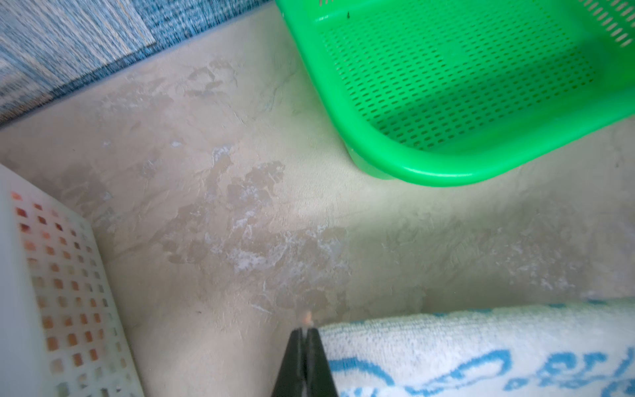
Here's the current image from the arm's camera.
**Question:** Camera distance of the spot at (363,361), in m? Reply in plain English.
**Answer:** Looking through the camera, the spot at (363,361) is about 0.118m away.

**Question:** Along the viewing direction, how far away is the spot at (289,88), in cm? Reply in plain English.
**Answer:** From the viewpoint of this photo, the spot at (289,88) is 24.2cm away.

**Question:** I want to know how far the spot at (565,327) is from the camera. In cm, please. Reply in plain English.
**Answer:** The camera sees the spot at (565,327) at a depth of 13.1cm.

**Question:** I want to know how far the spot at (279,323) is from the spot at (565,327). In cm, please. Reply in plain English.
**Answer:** The real-world distance between the spot at (279,323) and the spot at (565,327) is approximately 18.2cm.

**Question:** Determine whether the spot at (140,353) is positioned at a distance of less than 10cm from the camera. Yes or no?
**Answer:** no

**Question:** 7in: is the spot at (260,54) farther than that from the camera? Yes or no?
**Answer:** yes

